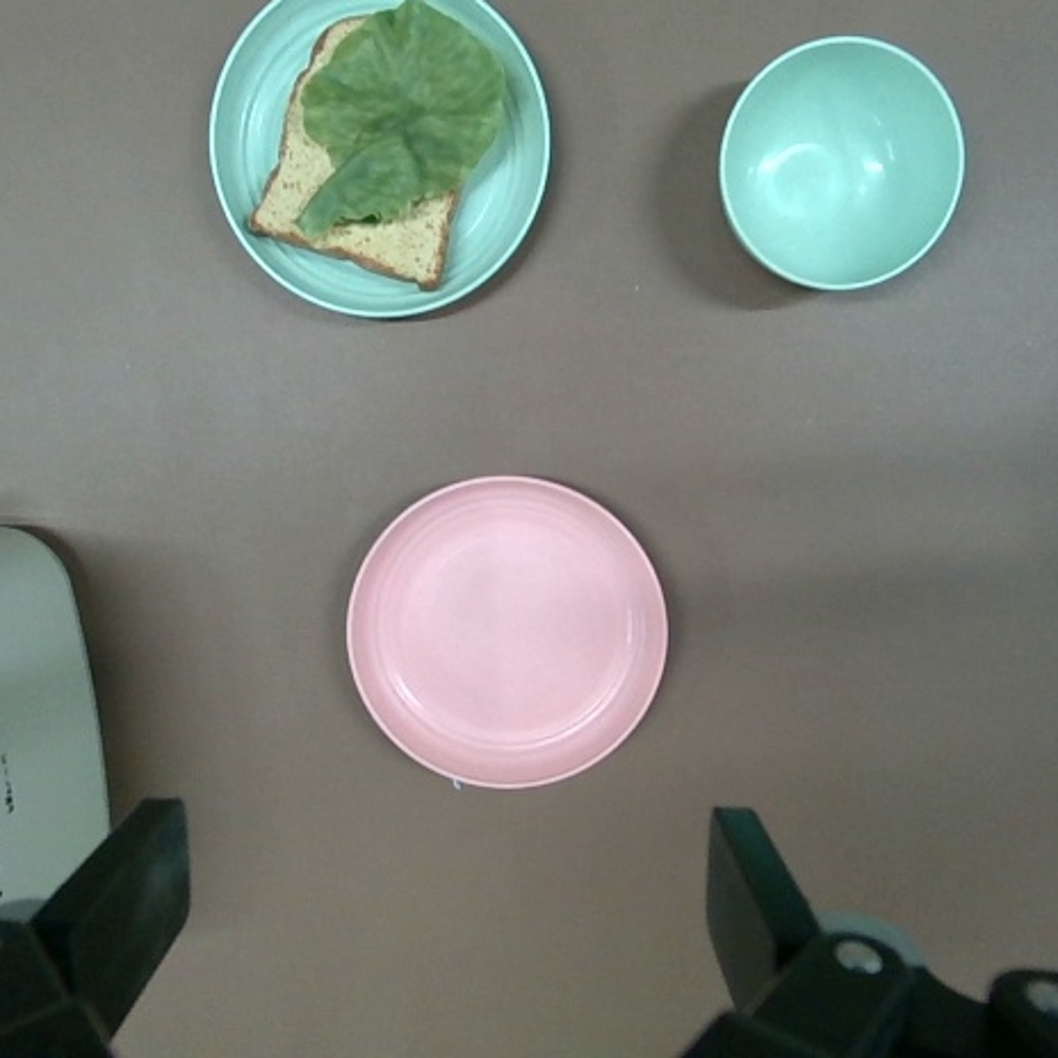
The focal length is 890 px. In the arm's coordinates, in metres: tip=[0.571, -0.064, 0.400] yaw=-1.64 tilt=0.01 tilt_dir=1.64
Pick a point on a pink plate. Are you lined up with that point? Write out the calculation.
Pink plate: at (507, 614)
Where the gripper would land: (495, 563)
Gap right in the image ≈ 0.006 m
Gap up in the image ≈ -0.033 m
Image right, in the arm's axes = (cos(yaw), sin(yaw)) = (cos(-1.64), sin(-1.64)) = (-0.069, -0.998)
Image up, in the arm's axes = (-sin(yaw), cos(yaw)) = (0.998, -0.069)
Move = gap right * image right + gap up * image up = 0.006 * (-0.069, -0.998) + (-0.033) * (0.998, -0.069) = (-0.033, -0.004) m
New position = tip + move = (0.571, -0.064) + (-0.033, -0.004) = (0.538, -0.068) m
Length of the move = sqrt((-0.033)^2 + (-0.004)^2) = 0.033 m
Lined up (within 0.02 m)? 0.033 >= 0.02, so no
